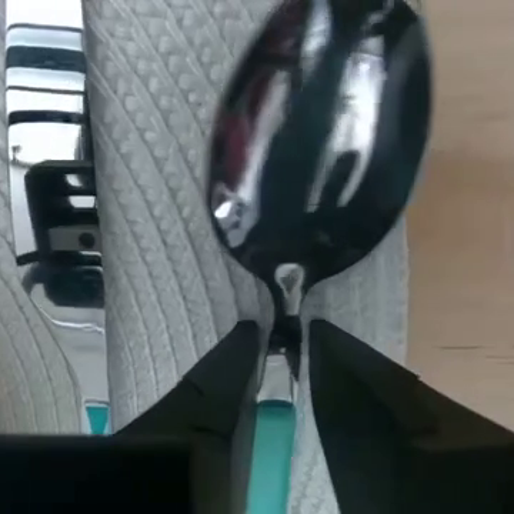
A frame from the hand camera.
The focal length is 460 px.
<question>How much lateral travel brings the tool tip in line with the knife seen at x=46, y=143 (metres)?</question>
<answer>Left 0.046 m.</answer>
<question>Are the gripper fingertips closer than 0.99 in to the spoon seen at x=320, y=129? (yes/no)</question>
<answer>No.</answer>
